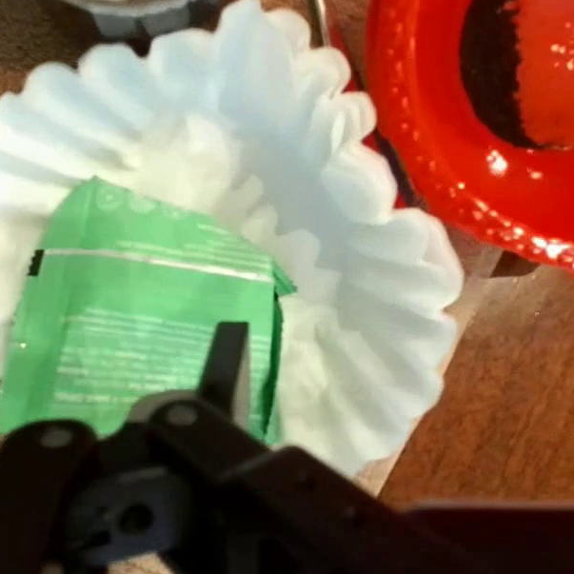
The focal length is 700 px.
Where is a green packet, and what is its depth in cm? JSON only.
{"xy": [143, 273], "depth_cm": 22.1}
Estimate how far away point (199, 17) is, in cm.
20.5
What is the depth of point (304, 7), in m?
0.262
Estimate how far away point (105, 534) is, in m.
0.112
